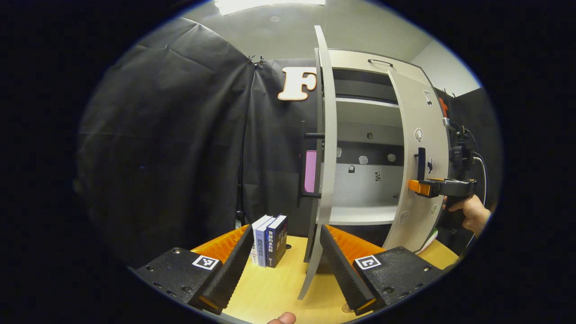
Prompt: Find the grey two-door cabinet. Give the pixel, then the depth in centimetres.
Response: [360, 135], 63.4 centimeters

Prompt: How far is the spot at [332, 159] from me, looking through this camera? Give it in centimetres.
Response: About 16.3 centimeters

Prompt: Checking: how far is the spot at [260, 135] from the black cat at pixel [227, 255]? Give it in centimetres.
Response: Black cat not found

